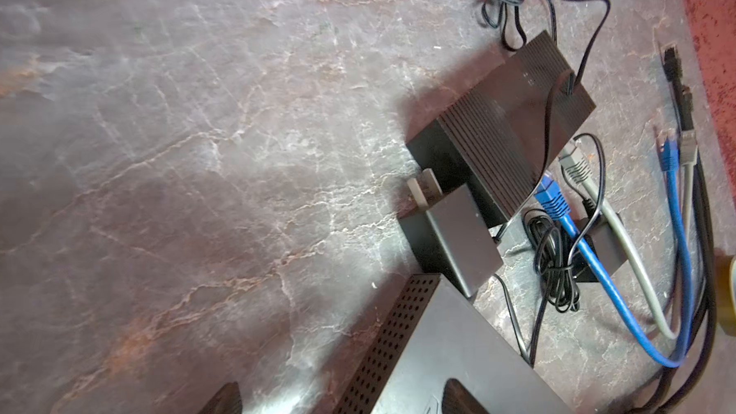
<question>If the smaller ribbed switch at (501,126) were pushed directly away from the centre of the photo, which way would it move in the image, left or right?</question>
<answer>right</answer>
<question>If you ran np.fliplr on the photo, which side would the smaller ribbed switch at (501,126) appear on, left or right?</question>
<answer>left</answer>
